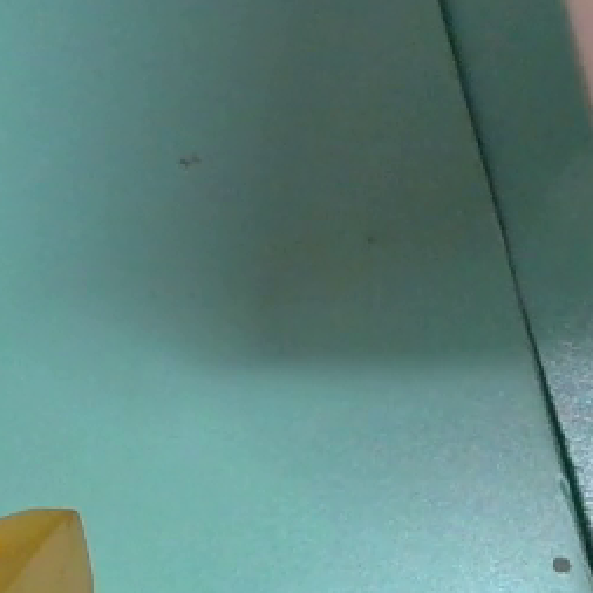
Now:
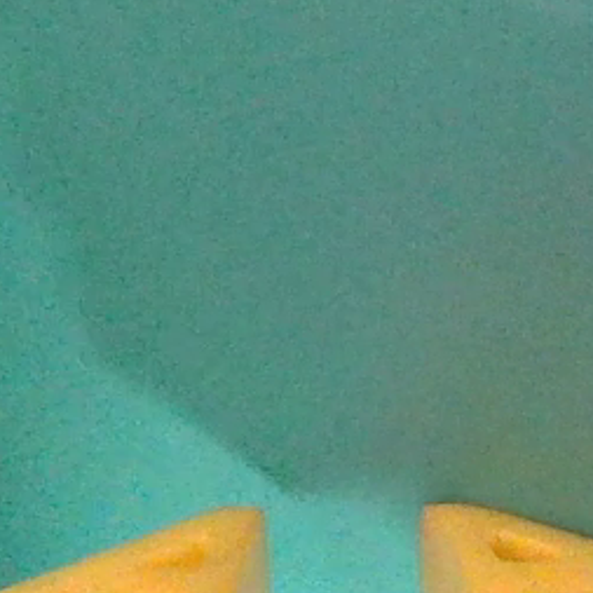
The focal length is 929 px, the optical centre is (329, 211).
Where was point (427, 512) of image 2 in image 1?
moved
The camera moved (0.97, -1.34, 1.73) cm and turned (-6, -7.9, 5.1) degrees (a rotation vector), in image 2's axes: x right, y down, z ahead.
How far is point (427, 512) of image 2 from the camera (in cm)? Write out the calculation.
Match in image 1: it moved, so can't triangulate
Depth by eye ~ 8.8 cm
